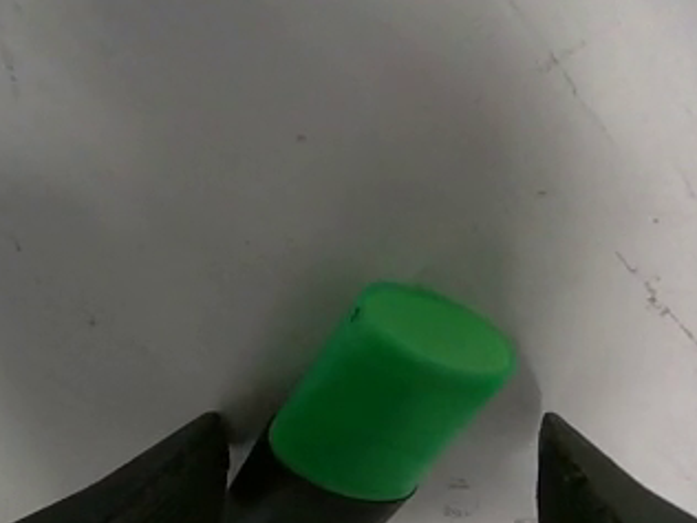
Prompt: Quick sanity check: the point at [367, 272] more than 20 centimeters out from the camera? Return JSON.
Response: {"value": false}

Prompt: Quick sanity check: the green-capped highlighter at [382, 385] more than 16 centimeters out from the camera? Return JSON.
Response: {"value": false}

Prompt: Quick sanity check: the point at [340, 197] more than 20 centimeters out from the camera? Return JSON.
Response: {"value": false}

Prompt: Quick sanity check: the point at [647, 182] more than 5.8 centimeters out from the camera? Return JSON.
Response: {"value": true}

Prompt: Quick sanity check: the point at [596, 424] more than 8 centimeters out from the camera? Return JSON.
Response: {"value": true}

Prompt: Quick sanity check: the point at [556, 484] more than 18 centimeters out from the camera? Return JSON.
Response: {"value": false}

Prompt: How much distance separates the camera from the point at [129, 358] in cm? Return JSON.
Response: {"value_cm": 13.9}

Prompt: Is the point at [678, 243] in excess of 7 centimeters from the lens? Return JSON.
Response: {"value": true}

